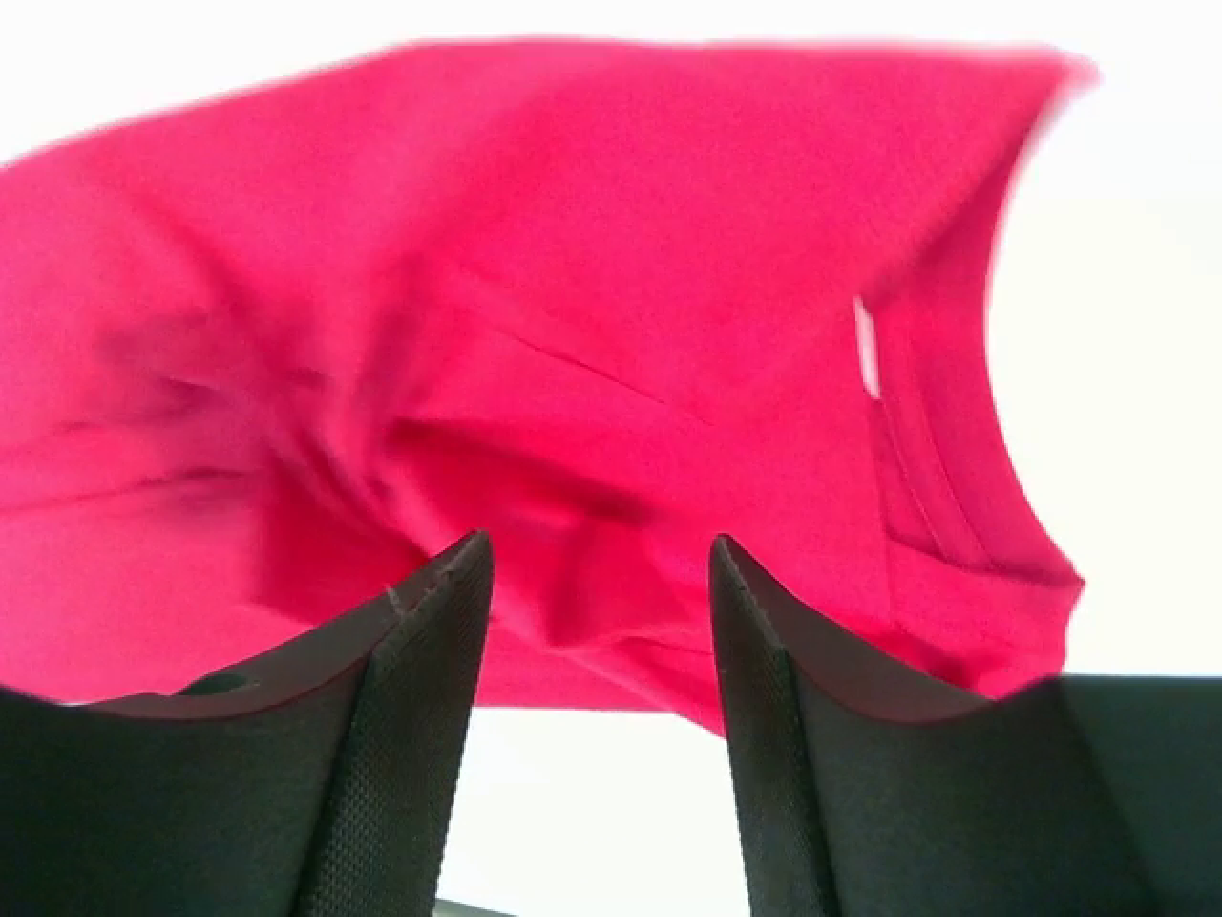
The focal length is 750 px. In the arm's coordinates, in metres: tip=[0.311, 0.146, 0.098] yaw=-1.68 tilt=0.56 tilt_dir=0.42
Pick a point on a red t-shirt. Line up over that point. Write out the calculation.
Red t-shirt: at (340, 319)
Where the gripper would land: (692, 417)
Error right in the picture ≈ -0.110 m
Error up in the picture ≈ 0.023 m
Picture right, in the arm's axes = (cos(yaw), sin(yaw)) = (cos(-1.68), sin(-1.68)) = (-0.109, -0.994)
Picture up, in the arm's axes = (-sin(yaw), cos(yaw)) = (0.994, -0.109)
Move = error right · picture right + error up · picture up = -0.110 · (-0.109, -0.994) + 0.023 · (0.994, -0.109) = (0.035, 0.107) m
Goal = tip + move = (0.311, 0.146) + (0.035, 0.107) = (0.346, 0.253) m
Distance to move = √(0.035² + 0.107²) = 0.113 m
Lined up before the move (within 0.02 m)? 0.113 ≥ 0.02, so no
